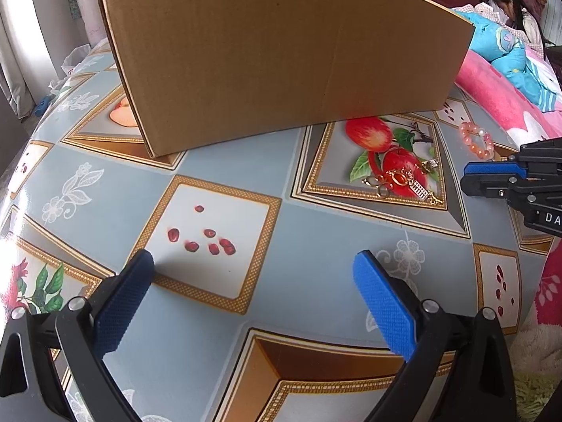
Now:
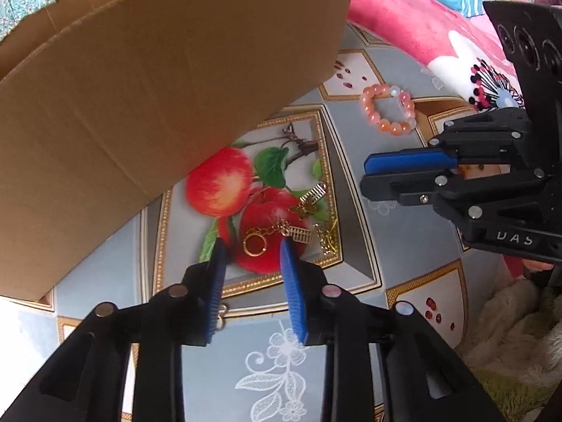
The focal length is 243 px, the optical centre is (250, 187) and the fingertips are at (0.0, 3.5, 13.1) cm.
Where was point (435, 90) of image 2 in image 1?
[508, 143]
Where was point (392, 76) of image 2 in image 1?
[480, 124]
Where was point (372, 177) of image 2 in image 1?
[468, 175]
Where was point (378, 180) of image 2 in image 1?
[472, 177]
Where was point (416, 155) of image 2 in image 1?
[499, 165]
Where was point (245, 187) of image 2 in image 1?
[387, 141]
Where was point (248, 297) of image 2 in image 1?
[385, 205]
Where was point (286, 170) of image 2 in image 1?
[413, 144]
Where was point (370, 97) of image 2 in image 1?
[466, 129]
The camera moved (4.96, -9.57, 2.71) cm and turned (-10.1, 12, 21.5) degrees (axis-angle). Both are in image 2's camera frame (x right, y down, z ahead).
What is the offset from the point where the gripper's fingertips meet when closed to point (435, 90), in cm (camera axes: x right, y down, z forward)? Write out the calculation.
In image 1: (508, 143)
Lens distortion: too large to triangulate
Depth by eye ≈ 17.1 cm
Right of the camera ≈ 17.9 cm
Down from the camera ≈ -9.4 cm
Offset = (right, down, depth) − fingertips = (17.9, -9.4, 17.1) − (0.0, 3.5, 13.1) = (17.9, -12.9, 4.0) cm
Between the fingers? no
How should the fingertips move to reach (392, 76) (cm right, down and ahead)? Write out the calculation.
In image 1: (480, 124)
Lens distortion: too large to triangulate
Depth by eye ≈ 18.2 cm
Right of the camera ≈ 13.3 cm
Down from the camera ≈ -10.4 cm
Offset = (right, down, depth) − fingertips = (13.3, -10.4, 18.2) − (0.0, 3.5, 13.1) = (13.3, -13.9, 5.1) cm
Between the fingers? no
